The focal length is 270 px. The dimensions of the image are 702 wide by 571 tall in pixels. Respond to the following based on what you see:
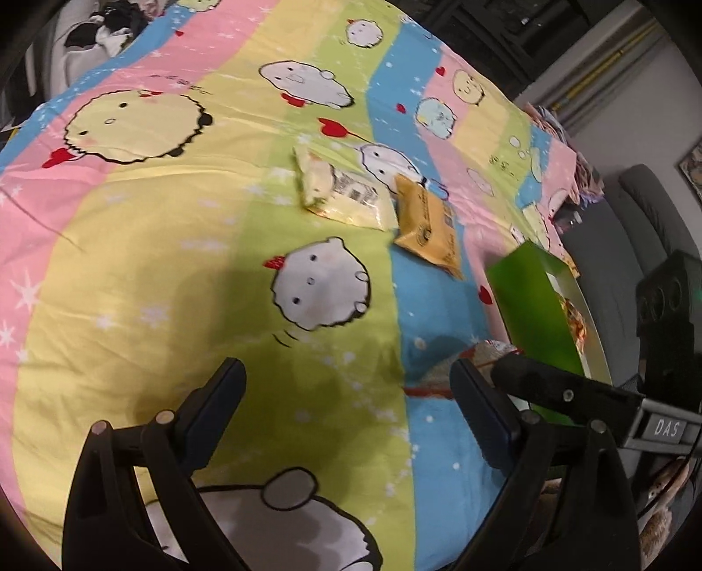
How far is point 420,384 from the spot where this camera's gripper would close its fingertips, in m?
0.064

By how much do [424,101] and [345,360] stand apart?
553 millimetres

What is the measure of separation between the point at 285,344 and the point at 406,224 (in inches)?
5.37

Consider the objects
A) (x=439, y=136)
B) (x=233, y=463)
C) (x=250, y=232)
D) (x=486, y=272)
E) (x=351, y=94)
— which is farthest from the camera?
(x=439, y=136)

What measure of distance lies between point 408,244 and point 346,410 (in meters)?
0.136

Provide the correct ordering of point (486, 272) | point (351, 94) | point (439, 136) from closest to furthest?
1. point (486, 272)
2. point (351, 94)
3. point (439, 136)

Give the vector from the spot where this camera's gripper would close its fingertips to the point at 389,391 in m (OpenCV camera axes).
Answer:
(0.024, 0.031, 0.030)

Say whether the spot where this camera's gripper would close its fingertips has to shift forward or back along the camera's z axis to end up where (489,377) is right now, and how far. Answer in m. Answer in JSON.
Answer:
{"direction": "back", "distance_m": 0.025}

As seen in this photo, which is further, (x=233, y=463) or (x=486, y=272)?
(x=486, y=272)

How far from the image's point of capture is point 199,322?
124 mm

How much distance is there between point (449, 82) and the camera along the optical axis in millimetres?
448

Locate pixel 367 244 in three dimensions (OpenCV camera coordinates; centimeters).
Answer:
(1.3, -3.4, 21.6)

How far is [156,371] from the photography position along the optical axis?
0.328 ft

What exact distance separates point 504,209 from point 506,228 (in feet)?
0.283

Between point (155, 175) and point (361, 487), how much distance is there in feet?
0.781

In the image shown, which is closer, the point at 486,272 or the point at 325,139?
the point at 325,139

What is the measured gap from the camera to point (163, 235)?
0.131 meters

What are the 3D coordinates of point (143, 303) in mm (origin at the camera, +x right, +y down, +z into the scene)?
(-110, 9, 110)

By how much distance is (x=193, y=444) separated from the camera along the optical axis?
6.1cm

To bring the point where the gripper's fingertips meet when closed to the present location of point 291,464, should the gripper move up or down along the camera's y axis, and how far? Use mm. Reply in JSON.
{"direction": "down", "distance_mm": 51}

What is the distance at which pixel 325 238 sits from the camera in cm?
19.6

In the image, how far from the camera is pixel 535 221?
0.628 m

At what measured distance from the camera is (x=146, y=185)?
134 millimetres

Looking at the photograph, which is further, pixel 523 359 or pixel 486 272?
pixel 486 272

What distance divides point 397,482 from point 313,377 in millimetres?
83

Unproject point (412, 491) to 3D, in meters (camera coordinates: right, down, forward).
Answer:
(0.037, 0.125, 0.127)

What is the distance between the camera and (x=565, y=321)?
19.9 centimetres
